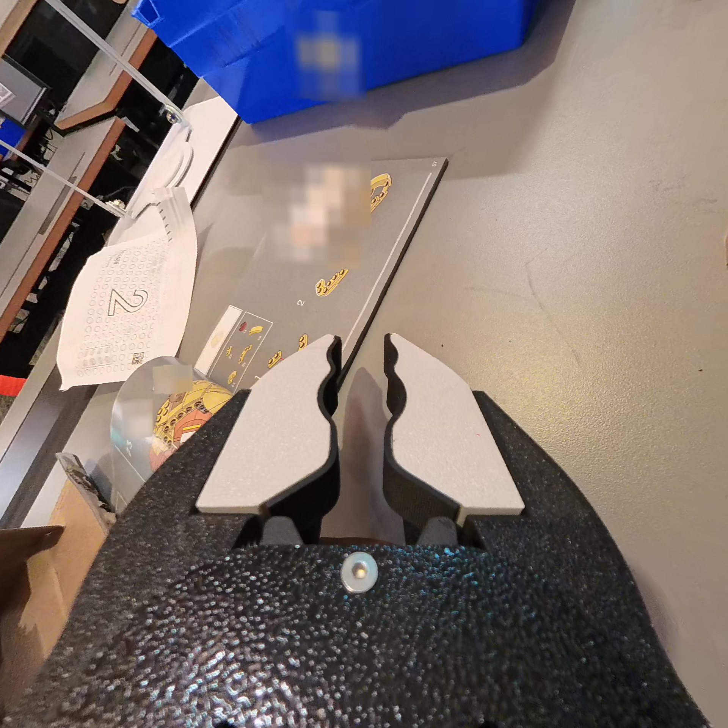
The crumpled white paper bag near (126, 307) appears at a camera distance of 29 centimeters.
In this image, the depth of the counter near (571, 315) is roughly 13 centimeters.
As far as I can tell, the blue bin near (394, 39) is 19 centimeters from the camera.
In this image, the depth of the surface at (610, 4) is roughly 16 centimeters.
As far as I can tell, the surface at (214, 319) is 24 centimeters from the camera.
Along the camera's viewing axis, the surface at (165, 443) is 16 centimeters out.
The distance between the lens and the surface at (711, 600) is 9 centimeters.
